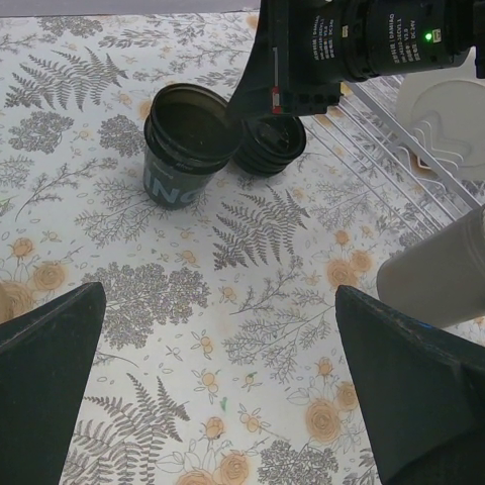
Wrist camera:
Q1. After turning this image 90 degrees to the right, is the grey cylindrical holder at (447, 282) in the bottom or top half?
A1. bottom

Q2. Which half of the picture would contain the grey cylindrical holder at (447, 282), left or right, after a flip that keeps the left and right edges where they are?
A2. right

